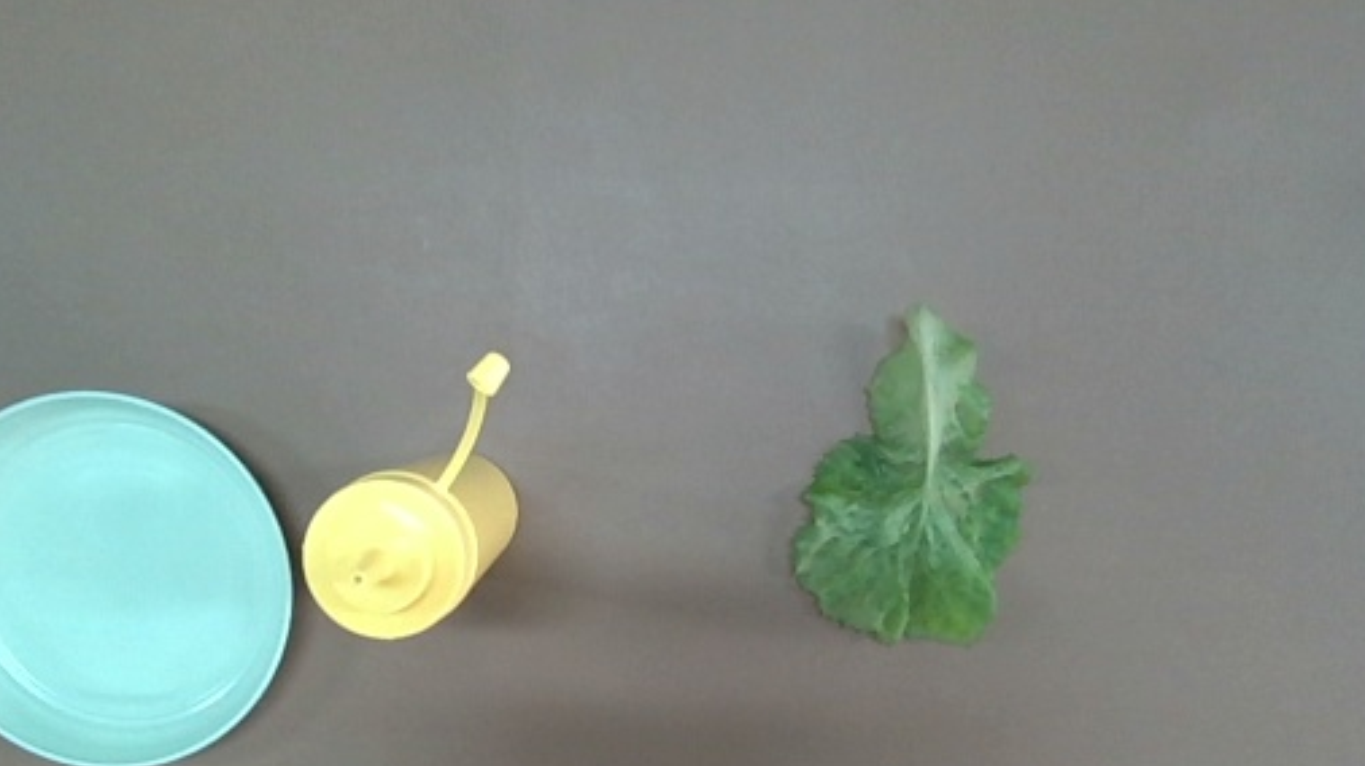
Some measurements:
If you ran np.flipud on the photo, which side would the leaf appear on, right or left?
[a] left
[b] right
b

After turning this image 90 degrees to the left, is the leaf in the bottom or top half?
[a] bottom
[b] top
b

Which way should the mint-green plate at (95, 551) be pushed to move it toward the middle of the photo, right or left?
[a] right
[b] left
a

